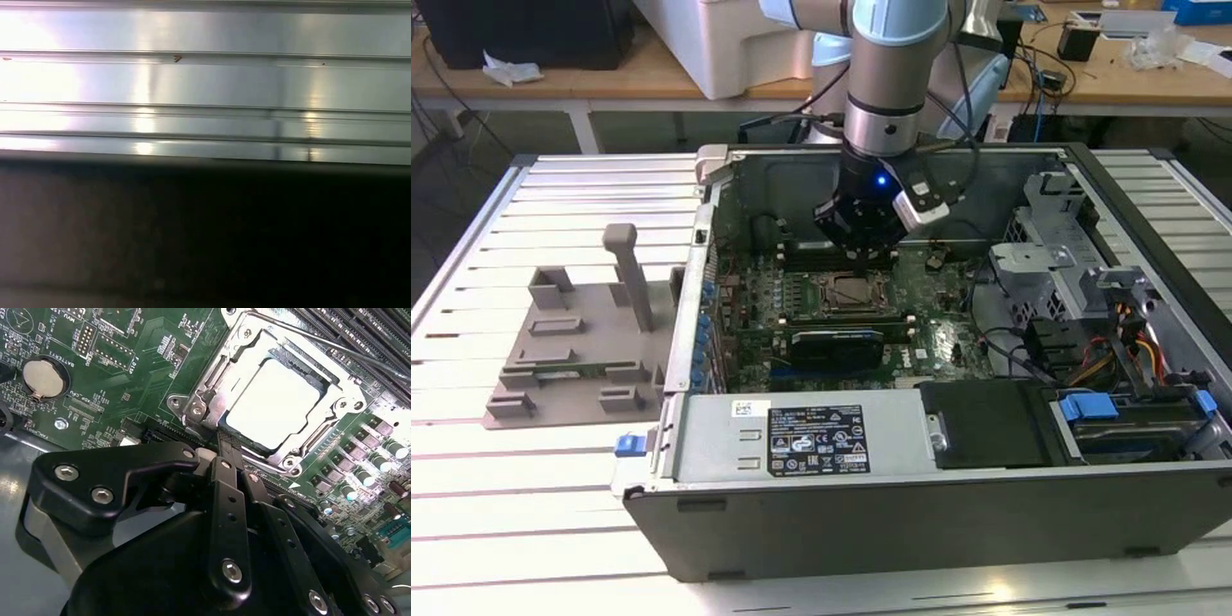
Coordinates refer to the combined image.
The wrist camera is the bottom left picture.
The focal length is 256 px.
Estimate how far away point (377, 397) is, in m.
0.152
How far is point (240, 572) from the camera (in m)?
0.066
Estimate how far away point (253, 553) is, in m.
0.085
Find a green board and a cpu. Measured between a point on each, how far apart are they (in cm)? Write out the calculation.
Green board: pixel (147, 352), depth ≈ 13.5 cm
Cpu: pixel (273, 405), depth ≈ 14.4 cm
Offset across the image ≈ 7.5 cm
Depth offset = 14.4 - 13.5 = 0.9 cm
Distance = √(offset across the image² + depth offset²) = √(7.5² + 0.9²) = 7.6 cm
